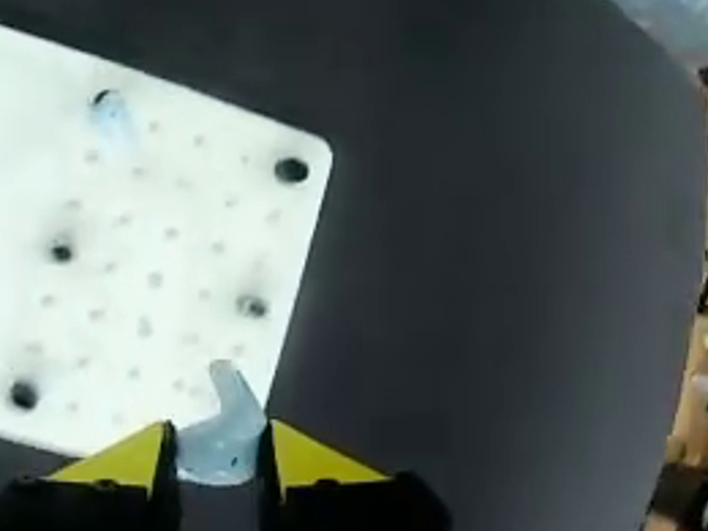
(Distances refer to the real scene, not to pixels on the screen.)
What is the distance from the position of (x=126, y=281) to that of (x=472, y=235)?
179 mm

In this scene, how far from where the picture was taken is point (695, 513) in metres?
1.450

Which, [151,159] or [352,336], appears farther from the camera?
[352,336]

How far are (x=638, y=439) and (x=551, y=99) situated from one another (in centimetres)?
27.1

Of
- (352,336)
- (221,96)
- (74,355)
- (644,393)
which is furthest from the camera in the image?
(644,393)

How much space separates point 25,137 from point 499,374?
26.9 centimetres

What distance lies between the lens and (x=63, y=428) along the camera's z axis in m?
0.201

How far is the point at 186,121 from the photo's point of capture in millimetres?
221

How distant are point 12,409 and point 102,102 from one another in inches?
4.93

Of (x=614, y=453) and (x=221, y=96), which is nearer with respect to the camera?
(x=221, y=96)

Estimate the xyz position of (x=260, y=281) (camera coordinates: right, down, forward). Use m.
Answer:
(-0.039, 0.007, 0.240)

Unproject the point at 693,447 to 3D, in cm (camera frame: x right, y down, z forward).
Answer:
(140.4, 74.3, 196.3)

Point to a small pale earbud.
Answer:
[221, 450]

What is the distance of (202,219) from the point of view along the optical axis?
22.6 cm

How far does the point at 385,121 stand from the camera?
0.903 ft

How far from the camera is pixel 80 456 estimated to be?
0.684 ft

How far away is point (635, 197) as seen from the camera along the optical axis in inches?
15.14

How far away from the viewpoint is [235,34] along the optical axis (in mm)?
236
